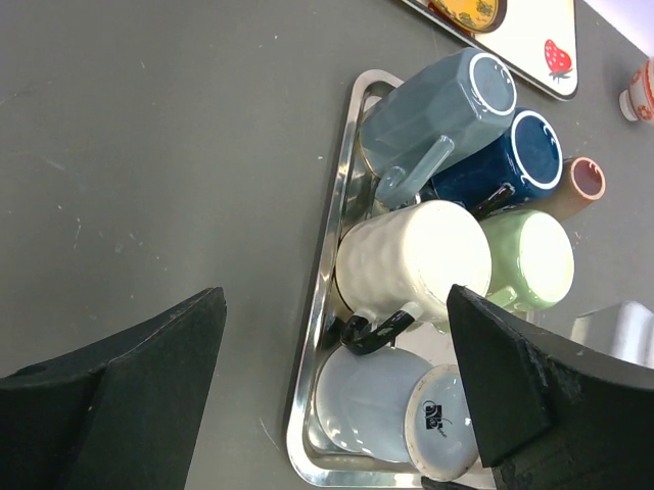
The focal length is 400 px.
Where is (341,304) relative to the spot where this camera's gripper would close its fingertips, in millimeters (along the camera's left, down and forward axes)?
(-7, 28, 170)

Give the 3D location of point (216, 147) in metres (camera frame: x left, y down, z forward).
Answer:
(0.084, -0.071, 0.289)

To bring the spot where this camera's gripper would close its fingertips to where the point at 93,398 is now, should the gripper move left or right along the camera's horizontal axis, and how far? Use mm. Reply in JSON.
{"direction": "left", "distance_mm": 44}

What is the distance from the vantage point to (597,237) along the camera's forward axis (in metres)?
0.53

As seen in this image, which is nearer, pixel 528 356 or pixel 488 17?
pixel 528 356

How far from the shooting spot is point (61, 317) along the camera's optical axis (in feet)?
0.75

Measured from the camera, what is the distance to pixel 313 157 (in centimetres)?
32.9

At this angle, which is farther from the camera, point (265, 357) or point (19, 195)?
point (265, 357)

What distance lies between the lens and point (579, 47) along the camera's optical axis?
58.9 cm

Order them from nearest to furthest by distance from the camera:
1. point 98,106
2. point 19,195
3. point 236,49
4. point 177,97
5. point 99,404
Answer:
point 99,404 → point 19,195 → point 98,106 → point 177,97 → point 236,49

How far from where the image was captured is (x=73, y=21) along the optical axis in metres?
0.26

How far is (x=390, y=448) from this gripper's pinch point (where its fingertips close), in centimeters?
14.2

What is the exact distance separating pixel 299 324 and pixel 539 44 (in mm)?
492

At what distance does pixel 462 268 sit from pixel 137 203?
0.22m

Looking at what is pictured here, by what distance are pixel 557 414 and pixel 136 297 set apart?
0.24 meters

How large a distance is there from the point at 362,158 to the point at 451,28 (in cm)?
20.2

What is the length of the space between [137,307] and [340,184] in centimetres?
17.9

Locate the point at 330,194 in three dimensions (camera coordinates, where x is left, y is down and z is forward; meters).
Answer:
(0.001, -0.042, 0.330)

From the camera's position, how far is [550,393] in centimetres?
7.6

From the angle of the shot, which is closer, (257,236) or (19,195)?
(19,195)

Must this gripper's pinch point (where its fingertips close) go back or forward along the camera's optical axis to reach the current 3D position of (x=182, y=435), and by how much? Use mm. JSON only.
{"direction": "back", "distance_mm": 40}

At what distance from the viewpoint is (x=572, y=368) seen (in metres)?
0.07

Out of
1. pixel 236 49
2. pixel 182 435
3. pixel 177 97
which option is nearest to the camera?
pixel 182 435

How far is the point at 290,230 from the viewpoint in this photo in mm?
308

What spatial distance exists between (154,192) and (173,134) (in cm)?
4.4

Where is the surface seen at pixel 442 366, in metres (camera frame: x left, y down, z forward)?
(-0.066, 0.072, 0.237)

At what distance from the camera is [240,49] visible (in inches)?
12.25
